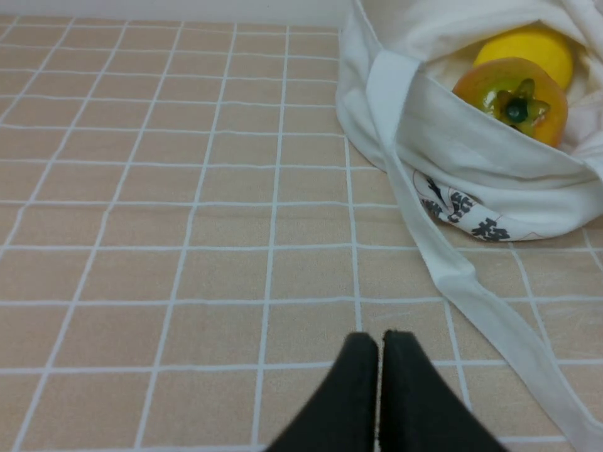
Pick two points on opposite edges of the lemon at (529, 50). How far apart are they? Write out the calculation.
True size ~ 6.3 cm
Edges: (489, 39), (573, 63)
Size in pixels = sqrt((573 - 489)**2 + (63 - 39)**2) = 87 px
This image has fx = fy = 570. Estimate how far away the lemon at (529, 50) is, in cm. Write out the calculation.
Distance = focal length * true size / size in pixels = 570 * 6.3 / 87 = 41.3 cm
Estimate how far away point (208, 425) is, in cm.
24.8
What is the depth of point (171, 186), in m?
0.361
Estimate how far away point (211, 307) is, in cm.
29.3
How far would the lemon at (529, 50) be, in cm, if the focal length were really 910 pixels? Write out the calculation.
Distance = focal length * true size / size in pixels = 910 * 6.3 / 87 = 65.9 cm
